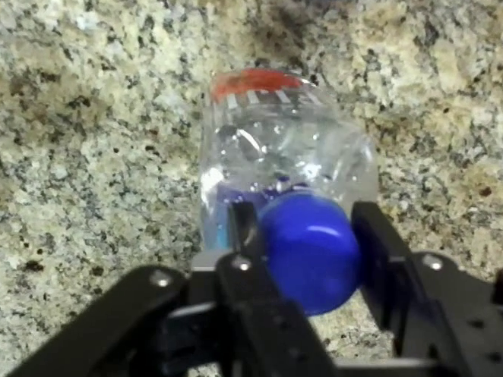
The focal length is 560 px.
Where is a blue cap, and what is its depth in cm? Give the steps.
Location: (304, 223)
Edge pixels: (292, 193), (331, 310)
Apparent size = √((331 - 292)² + (310 - 193)²) = 123 px
Real size ≈ 3.4 cm
Depth = focal length · real size / apparent size = 560 · 3.4 / 123 = 15.5 cm
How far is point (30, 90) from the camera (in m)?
0.326
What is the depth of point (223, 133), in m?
0.197
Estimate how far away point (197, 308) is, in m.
0.121
